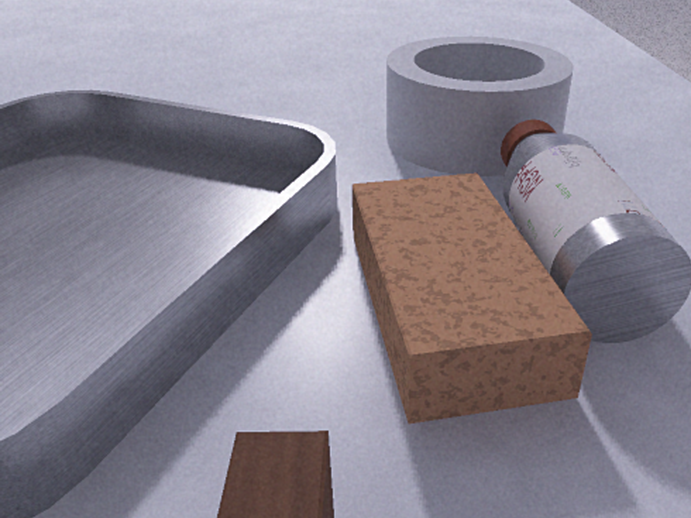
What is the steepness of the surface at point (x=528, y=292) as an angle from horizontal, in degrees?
approximately 0°
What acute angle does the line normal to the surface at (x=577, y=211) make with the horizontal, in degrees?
approximately 56°
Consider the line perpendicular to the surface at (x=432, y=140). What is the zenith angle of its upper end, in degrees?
approximately 90°
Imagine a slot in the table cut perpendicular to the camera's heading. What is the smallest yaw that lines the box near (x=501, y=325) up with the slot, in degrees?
approximately 82°
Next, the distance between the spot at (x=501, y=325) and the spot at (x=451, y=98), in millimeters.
approximately 170 mm
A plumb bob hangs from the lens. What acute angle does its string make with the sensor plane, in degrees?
approximately 33°
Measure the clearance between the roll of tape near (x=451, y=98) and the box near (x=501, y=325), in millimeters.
approximately 56 mm
